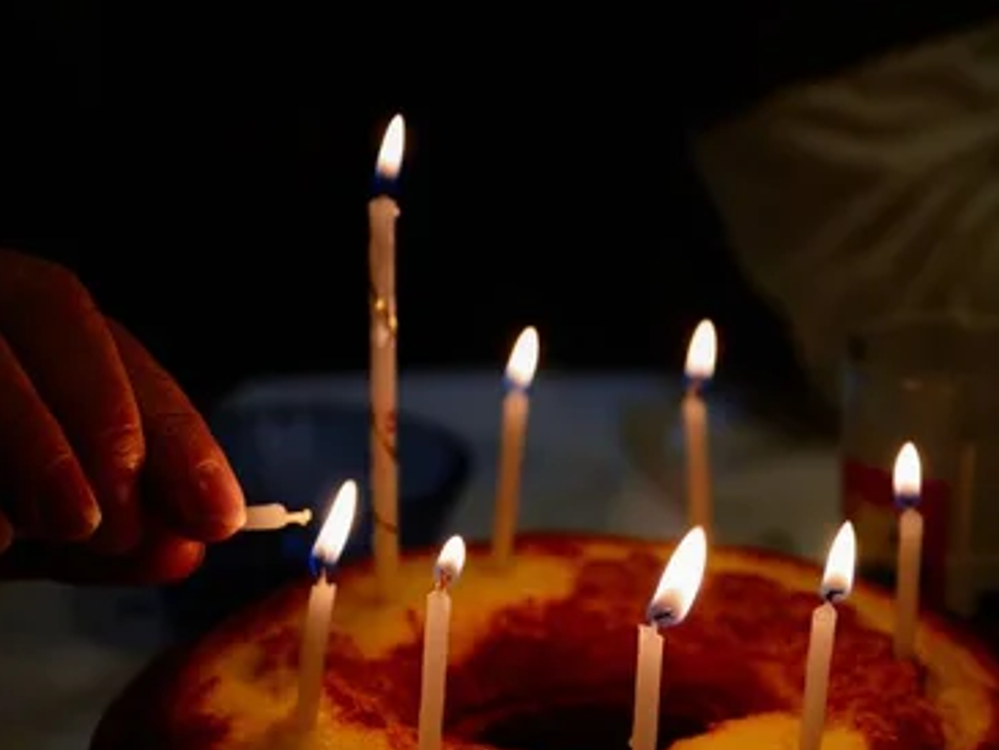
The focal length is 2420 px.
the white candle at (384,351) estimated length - 5.0 inches
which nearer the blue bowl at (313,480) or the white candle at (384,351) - the white candle
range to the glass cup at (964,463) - 32.0 inches
